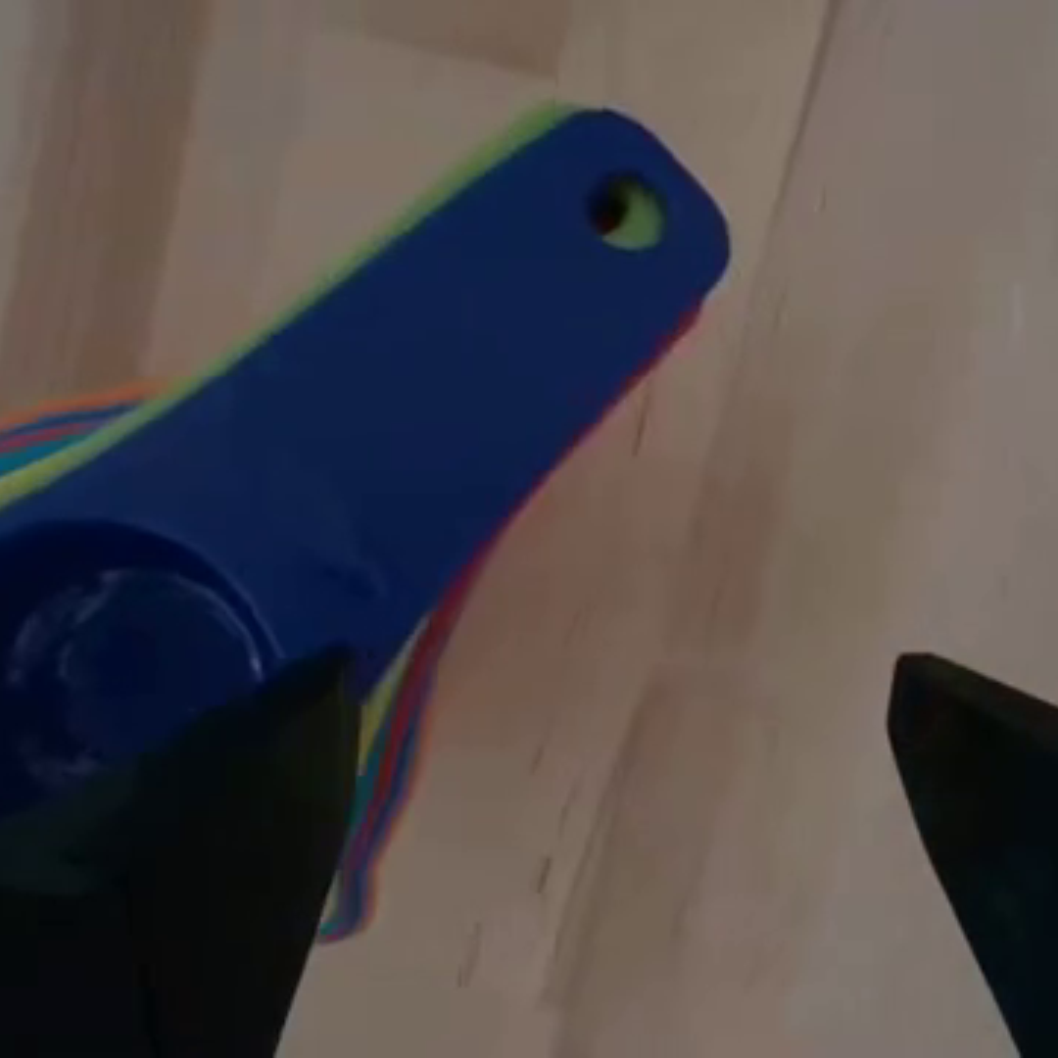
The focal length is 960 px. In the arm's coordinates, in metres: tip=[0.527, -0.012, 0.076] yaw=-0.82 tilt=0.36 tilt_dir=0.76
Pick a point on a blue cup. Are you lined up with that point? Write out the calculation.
Blue cup: at (174, 589)
Spot straight below the gripper: (617, 639)
Offset right in the picture ~ -0.061 m
Offset up in the picture ~ 0.012 m
Picture right, in the arm's axes = (cos(yaw), sin(yaw)) = (cos(-0.82), sin(-0.82)) = (0.682, -0.731)
Picture up, in the arm's axes = (-sin(yaw), cos(yaw)) = (0.731, 0.682)
Move = offset right * picture right + offset up * picture up = -0.061 * (0.682, -0.731) + 0.012 * (0.731, 0.682) = (-0.033, 0.053) m
Target = tip + move = (0.527, -0.012) + (-0.033, 0.053) = (0.494, 0.041) m
Distance to move = sqrt((-0.033)**2 + 0.053**2) = 0.062 m
Lined up (within 0.02 m)? 0.062 >= 0.02, so no
